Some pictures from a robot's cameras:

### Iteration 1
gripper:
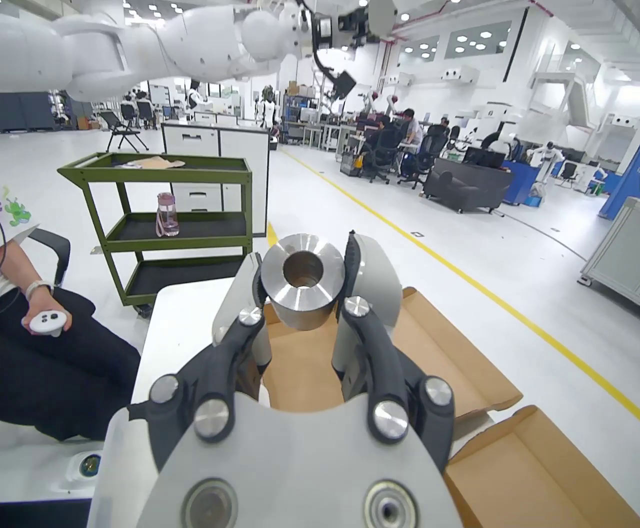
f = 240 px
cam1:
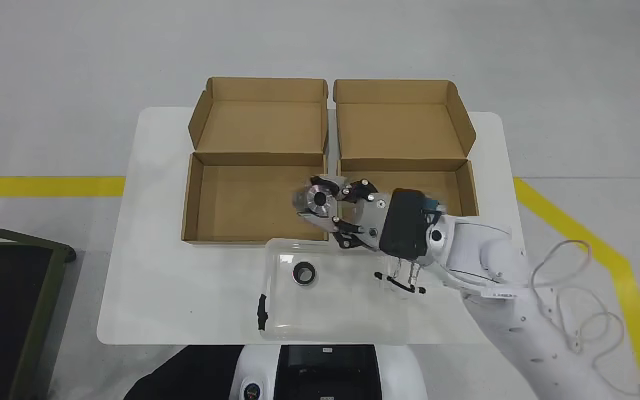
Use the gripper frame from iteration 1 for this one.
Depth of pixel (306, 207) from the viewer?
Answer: 2.61 metres

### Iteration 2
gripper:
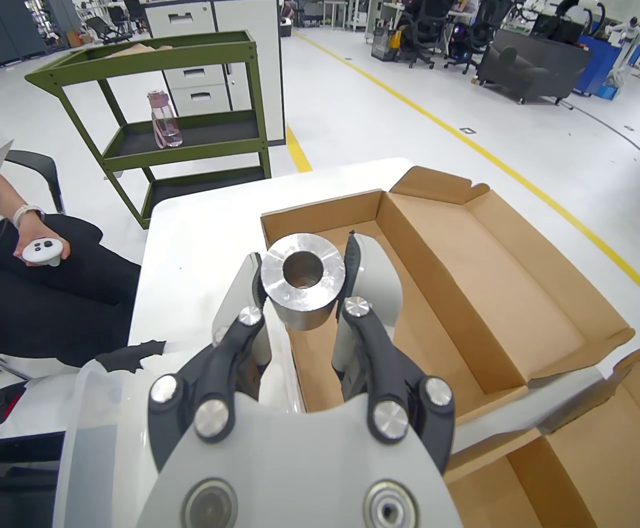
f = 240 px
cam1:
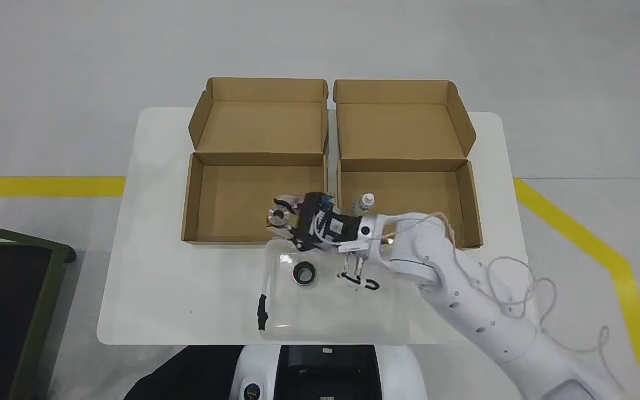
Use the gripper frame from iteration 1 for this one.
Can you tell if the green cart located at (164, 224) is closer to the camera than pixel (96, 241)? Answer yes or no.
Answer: Yes
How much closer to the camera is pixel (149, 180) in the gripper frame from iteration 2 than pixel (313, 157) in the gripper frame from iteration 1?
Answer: 3.76 metres
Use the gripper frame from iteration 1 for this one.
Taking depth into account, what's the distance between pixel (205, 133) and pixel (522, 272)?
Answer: 2.61 metres
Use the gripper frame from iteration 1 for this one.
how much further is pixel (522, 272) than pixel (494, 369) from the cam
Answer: 1.38 metres
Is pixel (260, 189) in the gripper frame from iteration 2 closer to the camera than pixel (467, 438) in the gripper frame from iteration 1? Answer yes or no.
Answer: No
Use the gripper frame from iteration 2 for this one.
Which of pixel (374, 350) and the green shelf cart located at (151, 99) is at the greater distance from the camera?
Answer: The green shelf cart located at (151, 99)
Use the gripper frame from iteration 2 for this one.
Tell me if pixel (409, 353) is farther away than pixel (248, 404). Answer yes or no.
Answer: Yes
